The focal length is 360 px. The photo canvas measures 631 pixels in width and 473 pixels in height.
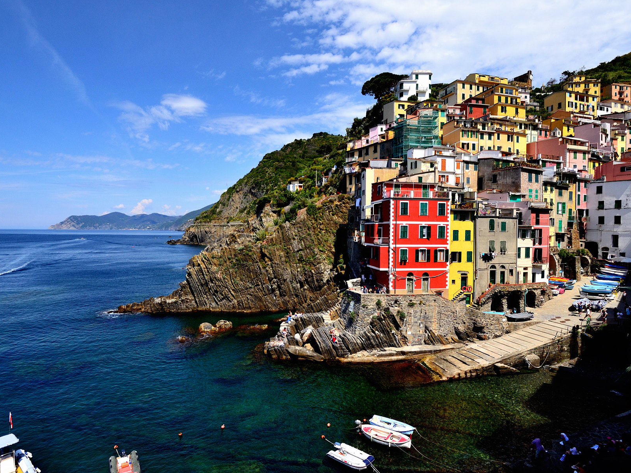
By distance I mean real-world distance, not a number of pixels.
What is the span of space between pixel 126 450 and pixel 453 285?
36.0m

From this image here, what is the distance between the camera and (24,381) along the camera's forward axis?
34449 millimetres

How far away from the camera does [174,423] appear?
27.8m

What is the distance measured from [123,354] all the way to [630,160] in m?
79.8

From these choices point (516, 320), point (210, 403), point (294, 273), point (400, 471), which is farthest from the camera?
point (294, 273)

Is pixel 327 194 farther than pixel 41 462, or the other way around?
pixel 327 194

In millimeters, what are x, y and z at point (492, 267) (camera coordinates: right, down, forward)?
(21122, 3790, 44261)

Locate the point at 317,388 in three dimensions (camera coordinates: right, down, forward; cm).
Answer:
(8, 1394, 3298)

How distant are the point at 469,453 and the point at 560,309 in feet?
84.3

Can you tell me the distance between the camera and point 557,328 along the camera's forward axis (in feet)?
123

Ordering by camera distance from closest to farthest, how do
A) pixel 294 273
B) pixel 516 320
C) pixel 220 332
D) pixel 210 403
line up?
pixel 210 403 → pixel 516 320 → pixel 220 332 → pixel 294 273

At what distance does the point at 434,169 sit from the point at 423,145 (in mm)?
11093

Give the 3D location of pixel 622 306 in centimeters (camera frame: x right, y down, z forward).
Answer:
(3133, 716, 3830)

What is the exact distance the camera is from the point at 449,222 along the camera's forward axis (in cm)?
4222

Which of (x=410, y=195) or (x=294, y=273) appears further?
(x=294, y=273)

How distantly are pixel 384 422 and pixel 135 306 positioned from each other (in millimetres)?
48323

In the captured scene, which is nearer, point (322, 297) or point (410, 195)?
point (410, 195)

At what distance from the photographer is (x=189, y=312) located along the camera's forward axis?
192ft

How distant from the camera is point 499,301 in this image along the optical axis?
43722mm

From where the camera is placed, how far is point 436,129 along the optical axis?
6219 centimetres

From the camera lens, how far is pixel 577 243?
55.1 m

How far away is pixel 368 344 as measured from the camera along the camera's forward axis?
39.0 meters

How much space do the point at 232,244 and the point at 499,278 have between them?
136ft
